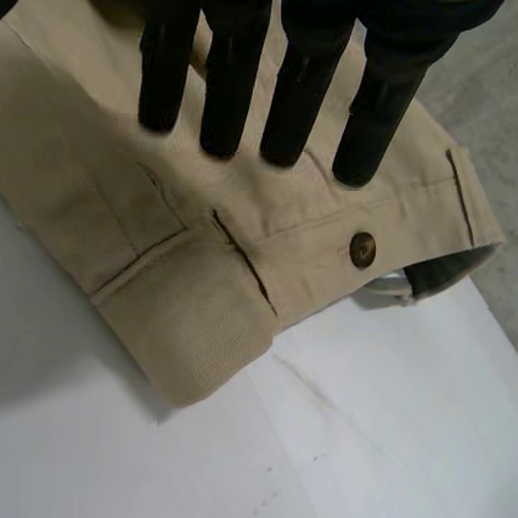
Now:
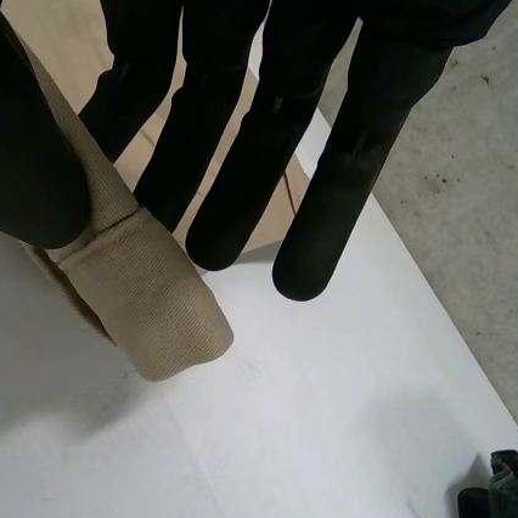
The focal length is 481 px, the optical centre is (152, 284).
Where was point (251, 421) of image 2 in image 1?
out of view
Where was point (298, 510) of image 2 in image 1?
out of view
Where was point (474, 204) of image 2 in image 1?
out of view
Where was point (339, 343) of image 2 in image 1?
[451, 418]
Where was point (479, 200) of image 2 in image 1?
out of view
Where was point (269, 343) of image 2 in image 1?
[391, 420]
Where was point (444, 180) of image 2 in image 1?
out of view
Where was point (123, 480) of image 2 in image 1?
out of view
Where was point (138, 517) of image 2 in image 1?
out of view
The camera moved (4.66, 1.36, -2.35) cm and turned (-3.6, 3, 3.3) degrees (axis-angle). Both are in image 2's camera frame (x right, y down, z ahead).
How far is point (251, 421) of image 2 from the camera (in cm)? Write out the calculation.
Same point in image 1: out of view, so can't triangulate
Depth ≈ 23.6 cm
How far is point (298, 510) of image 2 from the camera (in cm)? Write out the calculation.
Same point in image 1: out of view, so can't triangulate
Depth ≈ 22.8 cm
